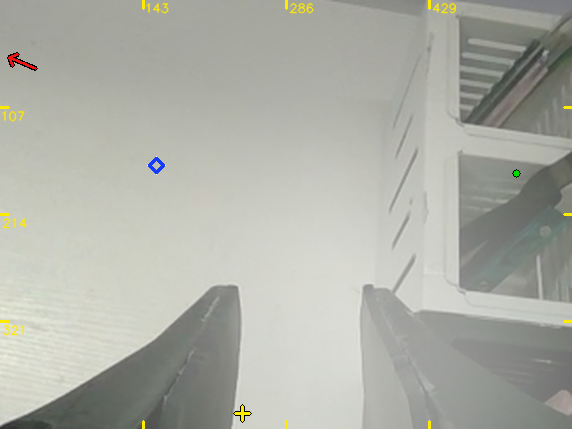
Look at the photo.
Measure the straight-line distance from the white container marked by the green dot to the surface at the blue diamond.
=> 24.1 cm.
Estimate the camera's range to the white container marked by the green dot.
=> 35.9 cm.
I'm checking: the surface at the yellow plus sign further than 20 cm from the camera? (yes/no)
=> Yes.
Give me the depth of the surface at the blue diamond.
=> 47.9 cm.
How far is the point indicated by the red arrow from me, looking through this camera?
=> 50.6 cm.
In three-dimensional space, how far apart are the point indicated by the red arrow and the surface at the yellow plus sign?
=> 30.5 cm.
